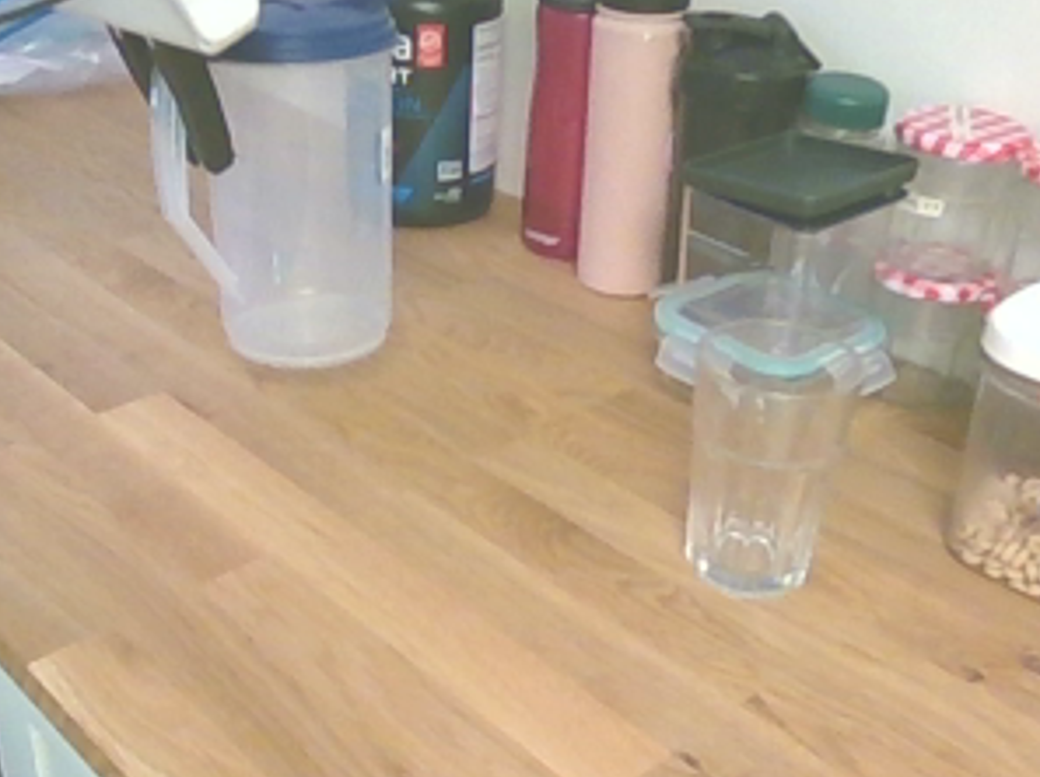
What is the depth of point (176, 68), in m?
0.748
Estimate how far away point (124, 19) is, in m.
0.725
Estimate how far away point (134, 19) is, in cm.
71.5
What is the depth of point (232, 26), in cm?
67.4
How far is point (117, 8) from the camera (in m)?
0.724
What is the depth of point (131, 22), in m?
0.721
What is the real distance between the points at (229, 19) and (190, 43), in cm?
2.5
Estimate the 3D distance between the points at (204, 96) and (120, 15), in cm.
6.7
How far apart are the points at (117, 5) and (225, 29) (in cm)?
8.4
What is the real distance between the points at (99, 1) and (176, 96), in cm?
6.3
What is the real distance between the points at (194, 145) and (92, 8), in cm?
9.1
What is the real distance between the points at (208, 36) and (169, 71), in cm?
8.5
